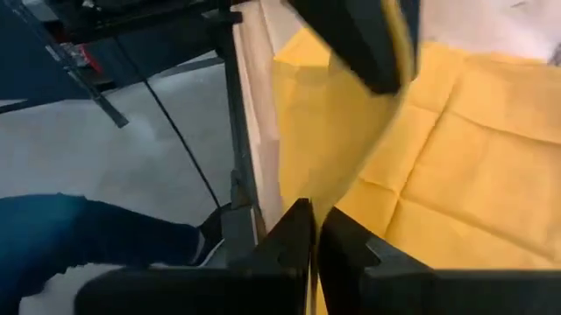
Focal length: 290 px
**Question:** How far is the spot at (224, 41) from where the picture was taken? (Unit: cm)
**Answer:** 43.7 centimetres.

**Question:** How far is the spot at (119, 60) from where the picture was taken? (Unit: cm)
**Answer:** 135.1 centimetres.

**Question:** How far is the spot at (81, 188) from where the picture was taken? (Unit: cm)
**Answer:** 120.4 centimetres.

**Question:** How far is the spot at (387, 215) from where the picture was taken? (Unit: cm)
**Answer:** 25.8 centimetres.

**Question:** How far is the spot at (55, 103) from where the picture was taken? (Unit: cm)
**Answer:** 152.1 centimetres.

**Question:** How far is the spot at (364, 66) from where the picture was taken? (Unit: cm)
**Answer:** 8.5 centimetres.

